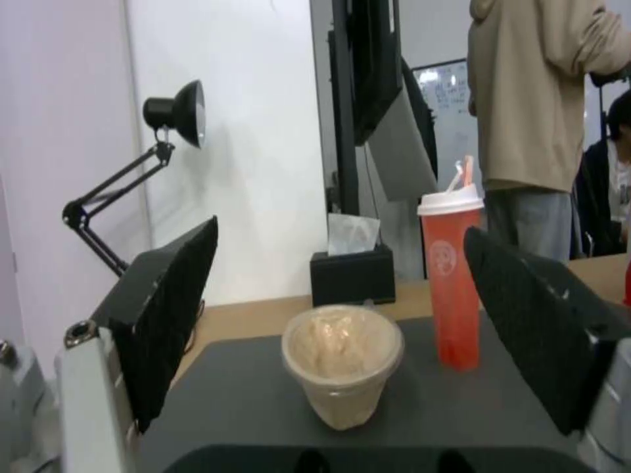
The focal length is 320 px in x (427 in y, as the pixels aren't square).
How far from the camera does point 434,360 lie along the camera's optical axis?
0.48 meters

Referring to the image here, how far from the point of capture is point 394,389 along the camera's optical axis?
0.43 metres

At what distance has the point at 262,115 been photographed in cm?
92.0

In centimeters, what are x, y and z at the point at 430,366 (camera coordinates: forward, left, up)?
(46.6, -17.2, -14.2)

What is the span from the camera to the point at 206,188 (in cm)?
94.2

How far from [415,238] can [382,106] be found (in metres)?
2.21

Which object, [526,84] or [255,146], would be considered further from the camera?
[526,84]

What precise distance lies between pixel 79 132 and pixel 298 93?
646 millimetres

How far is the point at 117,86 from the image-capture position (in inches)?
35.96

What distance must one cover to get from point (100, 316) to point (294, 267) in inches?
33.61

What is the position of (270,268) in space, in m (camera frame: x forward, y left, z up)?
(0.936, 0.127, -0.067)

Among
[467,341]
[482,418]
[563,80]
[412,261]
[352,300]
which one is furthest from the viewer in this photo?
[412,261]

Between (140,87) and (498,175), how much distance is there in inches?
49.67

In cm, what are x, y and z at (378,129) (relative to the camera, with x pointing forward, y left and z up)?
(204.1, -41.8, 52.0)

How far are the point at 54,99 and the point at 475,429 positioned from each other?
3.906 feet

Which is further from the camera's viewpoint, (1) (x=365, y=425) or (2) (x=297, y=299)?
(2) (x=297, y=299)

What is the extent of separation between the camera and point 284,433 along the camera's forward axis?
37.4cm

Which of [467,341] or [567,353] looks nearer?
[567,353]

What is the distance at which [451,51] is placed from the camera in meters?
2.89

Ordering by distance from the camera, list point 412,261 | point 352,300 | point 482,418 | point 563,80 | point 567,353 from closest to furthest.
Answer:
point 567,353 < point 482,418 < point 352,300 < point 563,80 < point 412,261

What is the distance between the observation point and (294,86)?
0.91 meters

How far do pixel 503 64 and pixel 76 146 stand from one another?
1.46 m

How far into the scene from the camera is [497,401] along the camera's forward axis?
1.221ft
